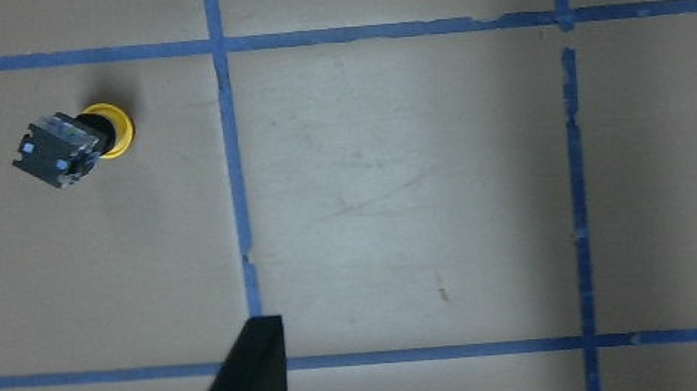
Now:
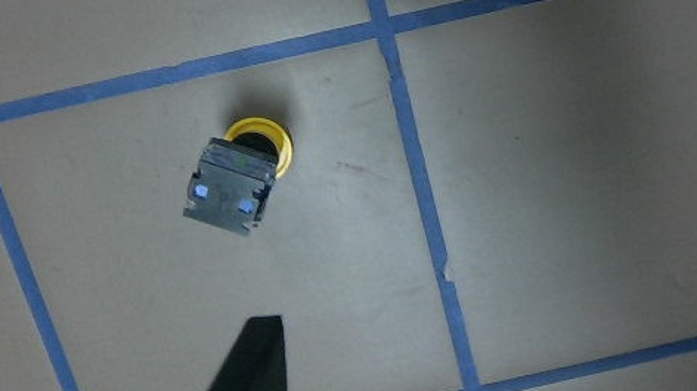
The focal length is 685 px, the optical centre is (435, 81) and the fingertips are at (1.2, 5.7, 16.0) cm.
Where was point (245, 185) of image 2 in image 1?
[64, 149]
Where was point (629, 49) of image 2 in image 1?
[418, 90]
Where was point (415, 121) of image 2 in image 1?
[236, 126]
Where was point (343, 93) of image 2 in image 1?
[179, 94]
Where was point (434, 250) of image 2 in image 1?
[241, 235]
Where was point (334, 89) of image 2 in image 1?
[173, 90]
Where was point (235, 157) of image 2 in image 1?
[66, 128]
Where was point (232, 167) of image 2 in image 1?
[57, 134]
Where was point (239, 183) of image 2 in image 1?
[59, 147]
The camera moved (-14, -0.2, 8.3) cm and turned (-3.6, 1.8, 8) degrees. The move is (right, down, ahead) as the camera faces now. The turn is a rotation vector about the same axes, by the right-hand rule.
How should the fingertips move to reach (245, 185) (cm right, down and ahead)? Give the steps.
In image 1: (64, 149)
Lens distortion: small
Without the rotation = (64, 149) rotated by (3.6, -1.8, -8) degrees = (49, 160)
Disparity in x = 49 − 245 = -196 px
Pixels from centre = 49 − 435 = -386 px
Depth = (focal length × move right − pixels from centre × move ahead) ÷ disparity = (685 × (-14) − (-386) × 8.3) ÷ (-196) = (-9590 − (-3203.8)) ÷ (-196) = -6386.2 ÷ (-196) = 32.6 cm
Right of the camera = (x − centre x) × depth ÷ focal length = (245 − 435) × 32.6 ÷ 685 = -9.0 cm
Down from the camera = (y − centre y) × depth ÷ focal length = (185 − 81) × 32.6 ÷ 685 = 4.9 cm
Offset = (right, down, depth) − fingertips = (-9.0, 4.9, 32.6) − (1.2, 5.7, 16.0) = (-10.2, -0.8, 16.6) cm
If I closed now, would that point be between the fingertips? no
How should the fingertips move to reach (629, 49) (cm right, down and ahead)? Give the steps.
In image 1: (418, 90)
Lens distortion: small
Without the rotation = (418, 90) rotated by (3.6, -1.8, -8) degrees = (395, 51)
Disparity in x = 395 − 629 = -234 px
Pixels from centre = 395 − 435 = -40 px
Depth = (focal length × move right − pixels from centre × move ahead) ÷ disparity = (685 × (-14) − (-40) × 8.3) ÷ (-234) = (-9590 − (-332)) ÷ (-234) = -9258 ÷ (-234) = 39.6 cm
Right of the camera = (x − centre x) × depth ÷ focal length = (629 − 435) × 39.6 ÷ 685 = 11.2 cm
Down from the camera = (y − centre y) × depth ÷ focal length = (49 − 81) × 39.6 ÷ 685 = -1.8 cm
Offset = (right, down, depth) − fingertips = (11.2, -1.8, 39.6) − (1.2, 5.7, 16.0) = (10.0, -7.5, 23.6) cm
If I closed now, would that point be between the fingertips? no
